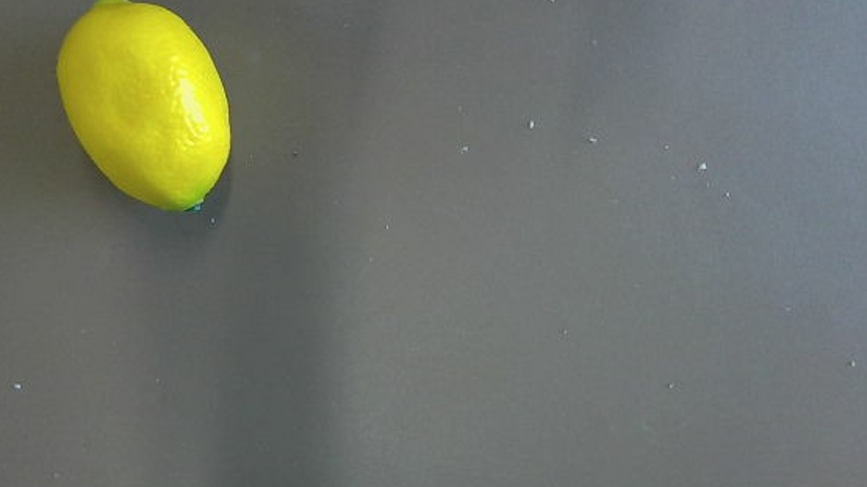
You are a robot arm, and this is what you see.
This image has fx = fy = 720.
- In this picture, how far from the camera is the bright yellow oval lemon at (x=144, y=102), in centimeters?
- 28.3 centimeters
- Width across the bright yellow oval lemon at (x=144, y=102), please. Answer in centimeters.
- 6.3 centimeters
